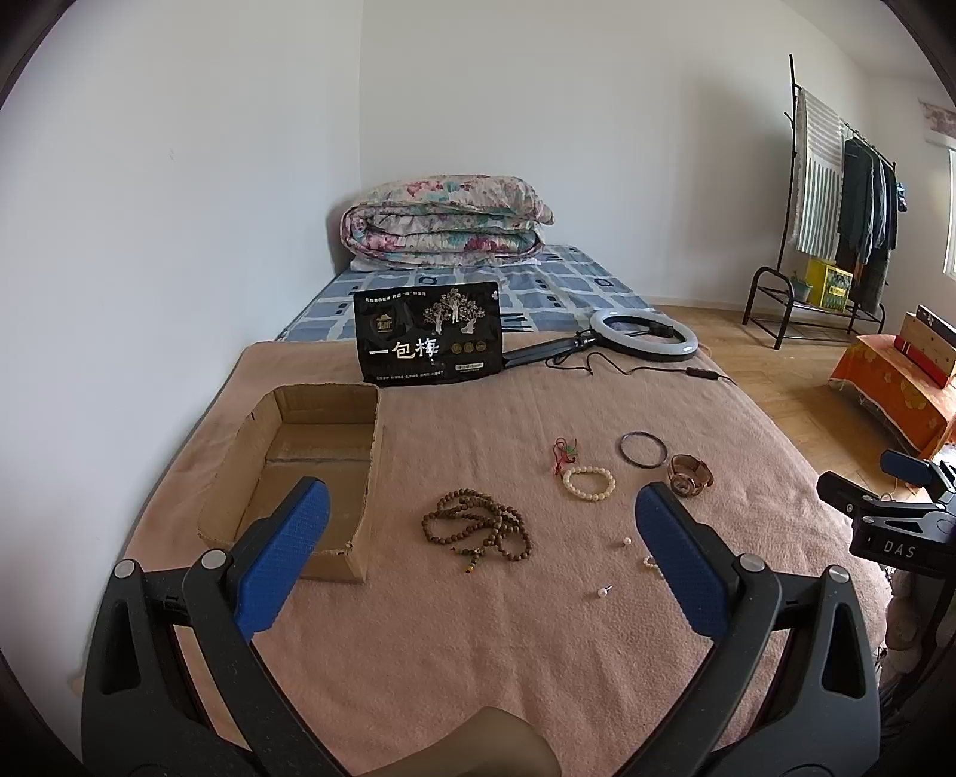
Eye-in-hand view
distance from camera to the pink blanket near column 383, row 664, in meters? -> 0.228 m, roughly.
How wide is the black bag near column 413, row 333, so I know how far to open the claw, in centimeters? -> Just about 15.6 cm.
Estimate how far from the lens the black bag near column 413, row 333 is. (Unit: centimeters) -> Somewhere near 57.7 cm.
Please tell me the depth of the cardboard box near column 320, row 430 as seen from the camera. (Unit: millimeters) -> 477 mm from the camera.
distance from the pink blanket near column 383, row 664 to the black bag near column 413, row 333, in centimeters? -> Estimated: 46.6 cm.
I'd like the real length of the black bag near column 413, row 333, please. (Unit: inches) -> 9.2 in or so.
